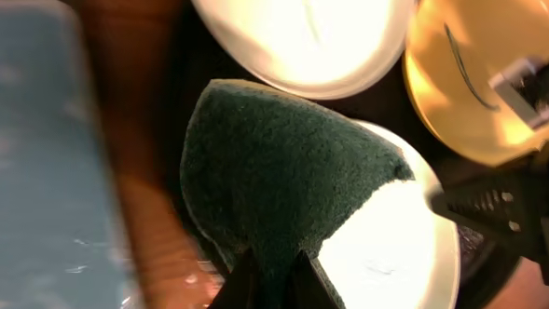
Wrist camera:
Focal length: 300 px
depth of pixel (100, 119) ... 7.5 in.
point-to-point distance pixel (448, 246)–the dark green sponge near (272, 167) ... 8.9 in.
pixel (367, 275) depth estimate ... 8.9 in.
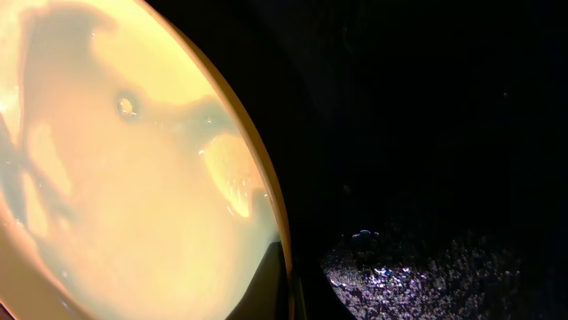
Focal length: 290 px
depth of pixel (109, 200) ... 4.8 in.
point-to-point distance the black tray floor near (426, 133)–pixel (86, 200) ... 5.4 in.
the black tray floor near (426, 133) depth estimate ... 2.9 in.
